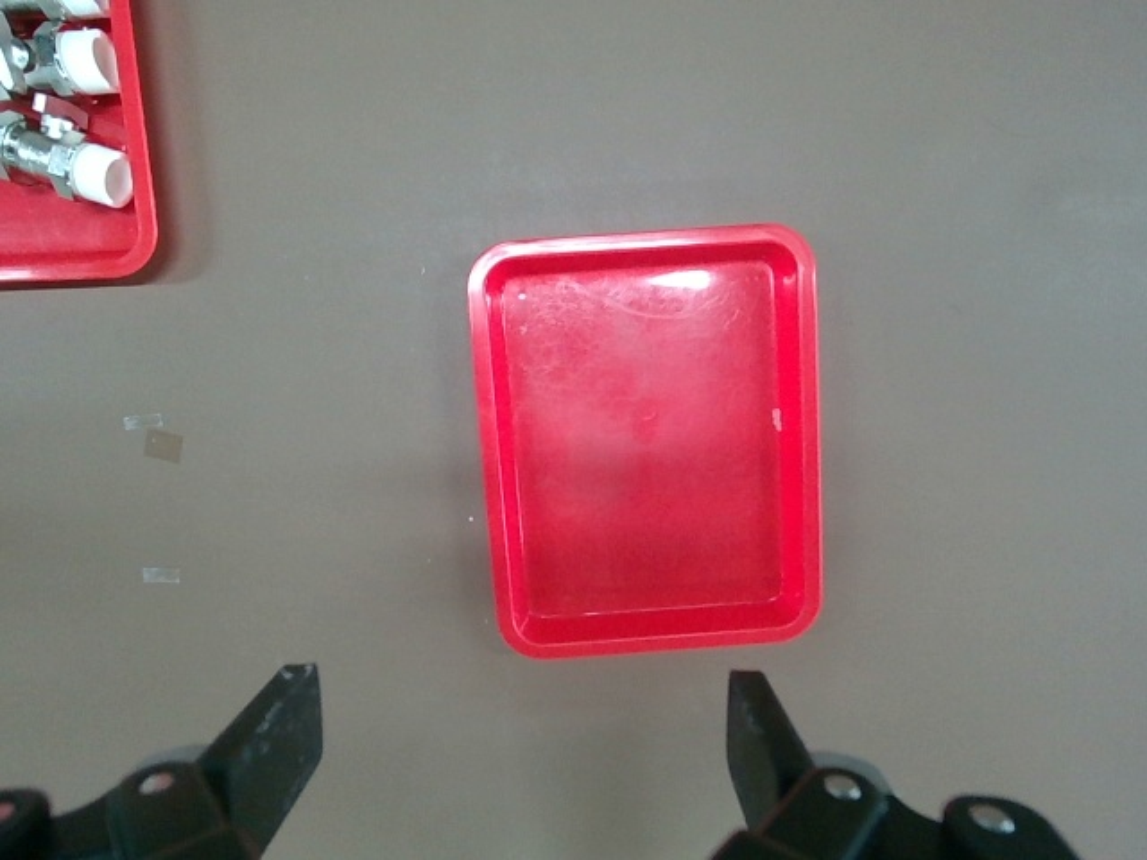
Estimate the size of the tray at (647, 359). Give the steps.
True span ≈ 32.9 cm
Edge pixels: (638, 234), (667, 649)
Span in pixels = √((667 − 638)² + (649 − 234)²) = 416 px
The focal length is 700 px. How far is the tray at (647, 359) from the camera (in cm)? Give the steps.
Depth = focal length × true span ÷ span in pixels = 700 × 32.9 ÷ 416 = 55.4 cm
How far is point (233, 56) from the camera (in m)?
0.52
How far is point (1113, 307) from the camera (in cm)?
55.8
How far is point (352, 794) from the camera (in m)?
0.61
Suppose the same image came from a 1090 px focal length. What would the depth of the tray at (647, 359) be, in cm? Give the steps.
Depth = focal length × true span ÷ span in pixels = 1090 × 32.9 ÷ 416 = 86.2 cm
